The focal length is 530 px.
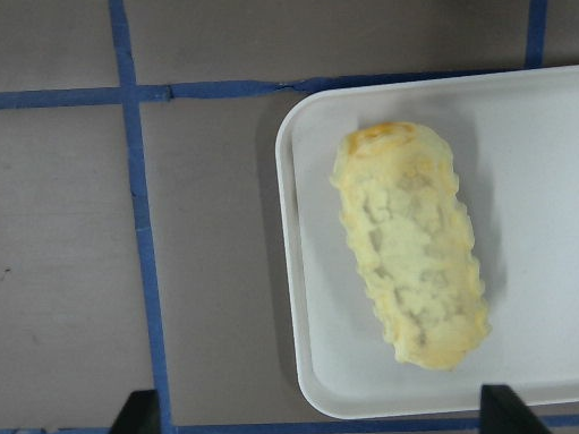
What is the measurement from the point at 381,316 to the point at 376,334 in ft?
0.149

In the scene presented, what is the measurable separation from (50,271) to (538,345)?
1.079 feet

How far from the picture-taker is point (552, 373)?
1.199ft

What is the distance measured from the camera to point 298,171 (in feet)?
1.057

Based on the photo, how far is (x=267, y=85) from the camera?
309mm

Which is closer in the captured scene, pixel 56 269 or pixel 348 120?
pixel 348 120

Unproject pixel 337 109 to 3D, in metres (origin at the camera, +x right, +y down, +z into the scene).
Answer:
(0.028, -0.064, 0.311)

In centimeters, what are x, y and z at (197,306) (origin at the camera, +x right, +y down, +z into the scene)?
(-6.1, 6.0, 35.2)

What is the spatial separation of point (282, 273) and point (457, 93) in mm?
154

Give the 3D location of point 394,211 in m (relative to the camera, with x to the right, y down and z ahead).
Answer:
(0.057, -0.003, 0.286)

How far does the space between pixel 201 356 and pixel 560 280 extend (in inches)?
9.57

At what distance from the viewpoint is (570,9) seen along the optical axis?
0.298m

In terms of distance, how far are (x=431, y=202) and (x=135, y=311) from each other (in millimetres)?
205

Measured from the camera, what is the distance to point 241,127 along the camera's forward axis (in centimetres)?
31.7

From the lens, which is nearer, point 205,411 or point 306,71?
point 306,71

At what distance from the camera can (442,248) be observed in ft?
0.953

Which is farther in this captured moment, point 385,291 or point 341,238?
point 341,238

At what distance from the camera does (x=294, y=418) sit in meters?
0.379

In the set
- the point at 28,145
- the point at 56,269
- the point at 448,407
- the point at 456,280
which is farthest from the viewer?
the point at 448,407

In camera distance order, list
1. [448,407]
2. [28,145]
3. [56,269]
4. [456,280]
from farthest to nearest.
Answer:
[448,407]
[56,269]
[28,145]
[456,280]

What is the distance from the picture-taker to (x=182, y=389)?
1.218ft

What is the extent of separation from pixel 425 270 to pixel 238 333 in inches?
5.37

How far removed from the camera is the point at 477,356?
0.361m
